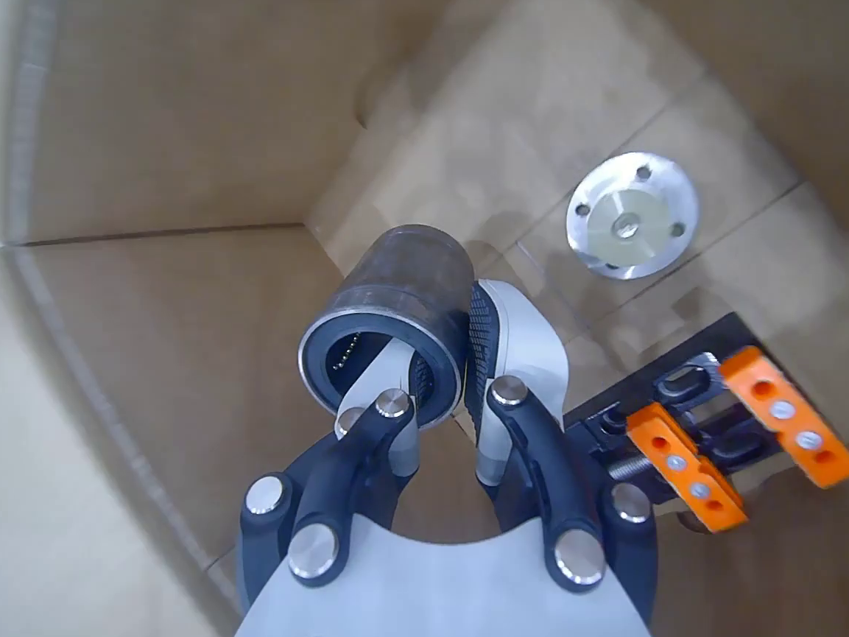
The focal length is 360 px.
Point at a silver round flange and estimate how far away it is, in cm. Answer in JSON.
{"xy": [634, 210], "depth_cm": 16.7}
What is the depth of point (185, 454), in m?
0.137
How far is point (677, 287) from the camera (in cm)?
17.1
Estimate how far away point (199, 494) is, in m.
0.135
